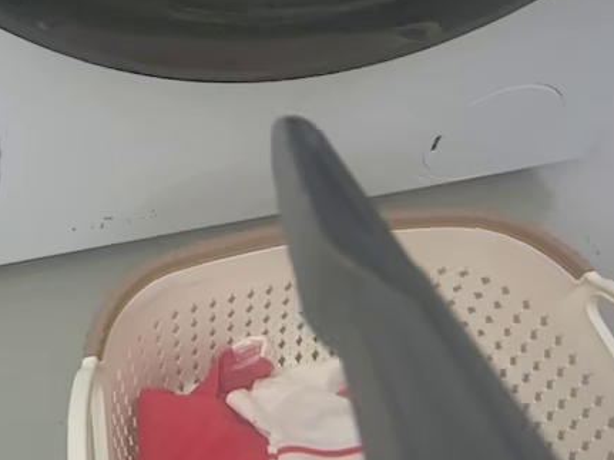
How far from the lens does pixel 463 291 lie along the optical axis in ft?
1.642

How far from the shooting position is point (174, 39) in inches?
14.71

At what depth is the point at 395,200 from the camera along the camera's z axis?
667 mm

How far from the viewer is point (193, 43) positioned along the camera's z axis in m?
0.379

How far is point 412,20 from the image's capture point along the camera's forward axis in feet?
1.359
